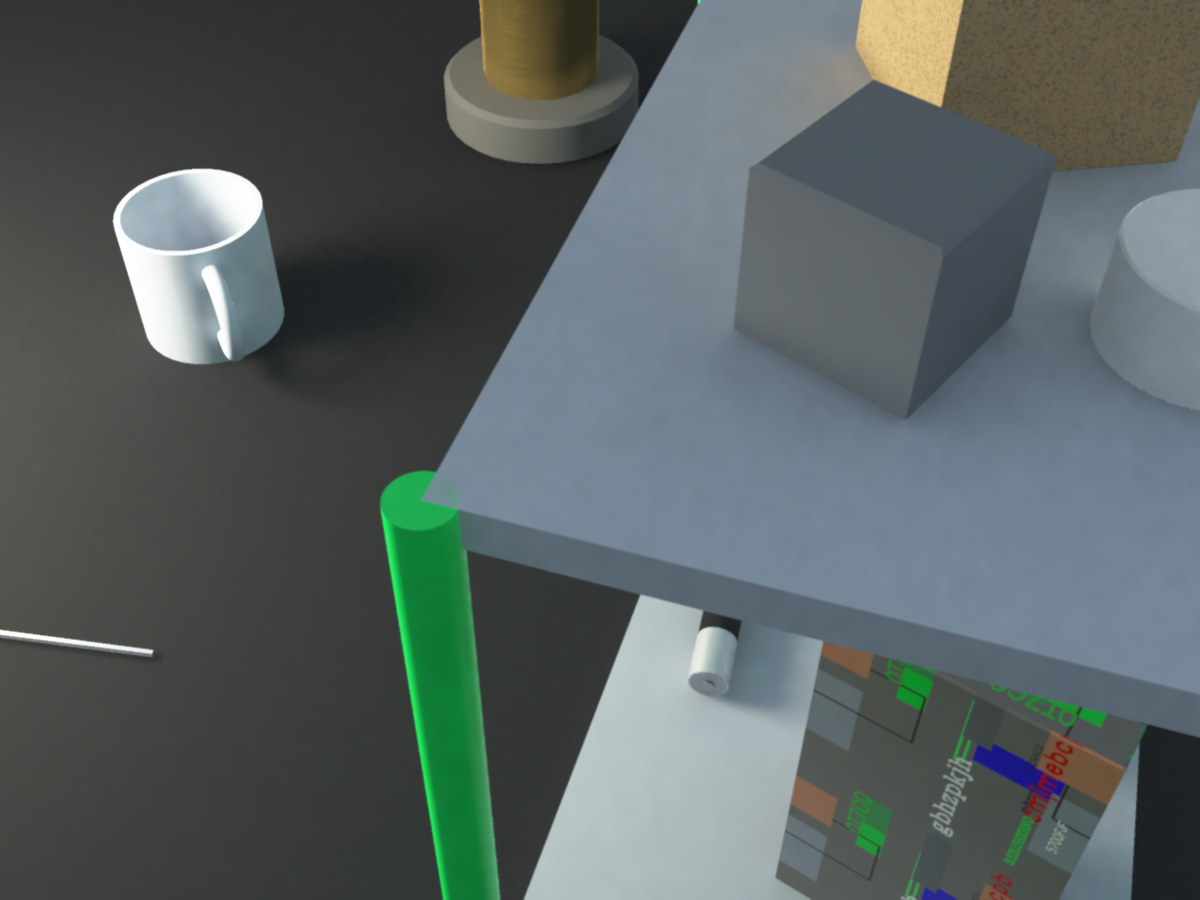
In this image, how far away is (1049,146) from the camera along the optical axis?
1.335 feet

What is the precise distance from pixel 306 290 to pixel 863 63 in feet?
1.520

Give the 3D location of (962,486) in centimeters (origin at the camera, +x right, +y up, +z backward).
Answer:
(8.5, -0.9, -32.4)

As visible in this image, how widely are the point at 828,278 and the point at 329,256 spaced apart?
582 millimetres

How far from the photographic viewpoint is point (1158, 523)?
1.037ft

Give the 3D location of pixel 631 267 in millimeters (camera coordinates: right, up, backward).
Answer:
(9, 50, -381)

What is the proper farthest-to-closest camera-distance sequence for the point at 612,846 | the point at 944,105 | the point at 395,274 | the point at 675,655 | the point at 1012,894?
the point at 395,274 > the point at 675,655 > the point at 612,846 > the point at 1012,894 > the point at 944,105

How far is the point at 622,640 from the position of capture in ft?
2.148

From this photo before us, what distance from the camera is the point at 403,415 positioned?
0.761 meters

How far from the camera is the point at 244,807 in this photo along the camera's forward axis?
59.1 cm

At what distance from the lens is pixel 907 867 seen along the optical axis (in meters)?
0.493

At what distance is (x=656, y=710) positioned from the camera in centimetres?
61.1

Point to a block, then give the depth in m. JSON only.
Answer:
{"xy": [888, 243], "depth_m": 0.310}

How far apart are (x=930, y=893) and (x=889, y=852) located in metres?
0.021

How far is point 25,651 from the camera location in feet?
2.126

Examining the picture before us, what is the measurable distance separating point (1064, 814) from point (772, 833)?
0.169 m

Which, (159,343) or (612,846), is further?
(159,343)

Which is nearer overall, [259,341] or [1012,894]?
[1012,894]
